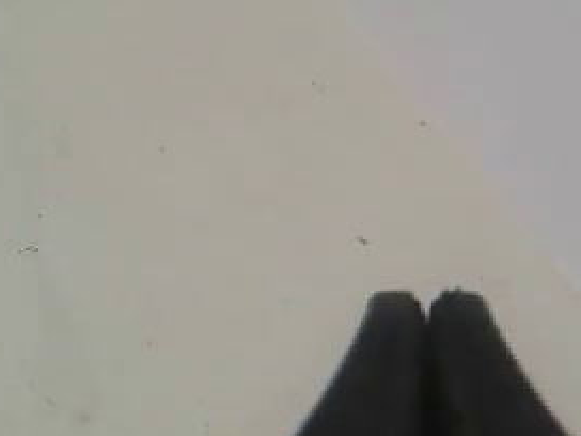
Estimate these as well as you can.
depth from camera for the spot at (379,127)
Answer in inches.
The camera is 18.1 in from the spot at (379,127).
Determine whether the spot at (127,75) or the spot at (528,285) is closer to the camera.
The spot at (528,285), by the look of it.
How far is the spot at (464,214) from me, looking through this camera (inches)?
Around 17.2 in.
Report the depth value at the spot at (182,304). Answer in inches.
The spot at (182,304) sits about 17.9 in away.
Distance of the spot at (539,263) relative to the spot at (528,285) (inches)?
I get 0.4 in.
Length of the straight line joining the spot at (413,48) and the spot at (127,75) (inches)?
Looks like 5.3 in.
